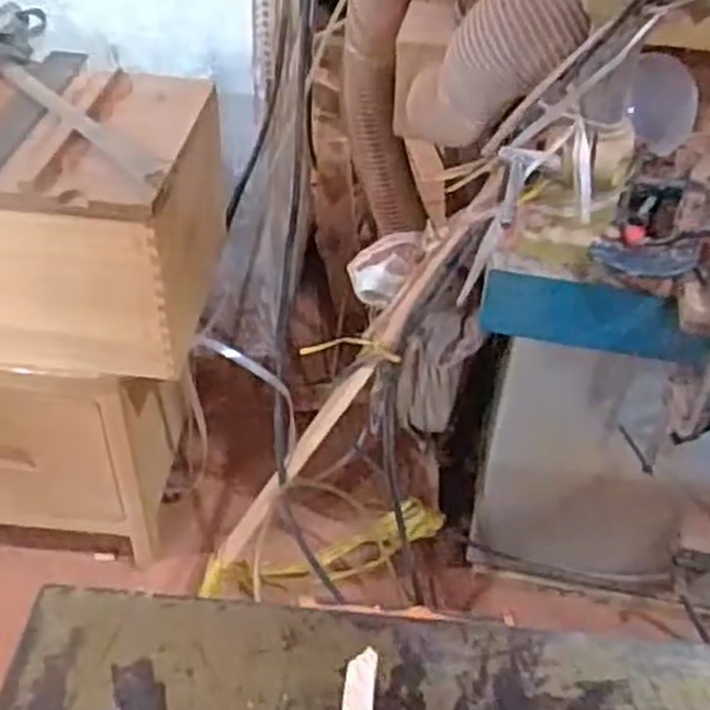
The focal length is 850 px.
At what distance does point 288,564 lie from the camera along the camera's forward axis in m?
1.71

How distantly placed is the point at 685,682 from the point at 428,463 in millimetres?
1071

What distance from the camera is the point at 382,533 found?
1.55 m

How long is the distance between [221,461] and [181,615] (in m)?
1.09

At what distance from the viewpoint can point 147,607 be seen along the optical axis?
0.72m

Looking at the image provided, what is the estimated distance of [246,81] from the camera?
56.01 inches

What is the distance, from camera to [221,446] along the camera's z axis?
1812 millimetres

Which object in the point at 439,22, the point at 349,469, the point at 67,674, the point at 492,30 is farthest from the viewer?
the point at 349,469

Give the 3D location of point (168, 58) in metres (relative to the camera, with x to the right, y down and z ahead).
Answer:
(-0.319, -0.507, 1.430)

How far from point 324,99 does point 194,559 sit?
3.815 ft

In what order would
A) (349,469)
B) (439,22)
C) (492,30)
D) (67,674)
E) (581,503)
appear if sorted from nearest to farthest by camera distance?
1. (67,674)
2. (492,30)
3. (439,22)
4. (581,503)
5. (349,469)

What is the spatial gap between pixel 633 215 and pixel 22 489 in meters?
1.13

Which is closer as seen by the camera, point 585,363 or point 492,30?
point 492,30

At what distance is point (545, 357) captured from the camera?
4.066ft

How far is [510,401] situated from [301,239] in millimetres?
1075

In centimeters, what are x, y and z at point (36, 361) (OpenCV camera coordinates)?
(-47.9, 1.0, 127.0)

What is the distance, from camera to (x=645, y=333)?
0.99 metres

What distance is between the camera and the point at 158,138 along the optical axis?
112.4 cm

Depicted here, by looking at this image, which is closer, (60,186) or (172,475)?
(60,186)

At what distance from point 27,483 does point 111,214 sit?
652mm

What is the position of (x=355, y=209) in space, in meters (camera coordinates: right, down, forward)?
(0.000, -0.354, 2.040)

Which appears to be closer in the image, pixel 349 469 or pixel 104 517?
pixel 104 517

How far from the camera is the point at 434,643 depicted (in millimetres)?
694
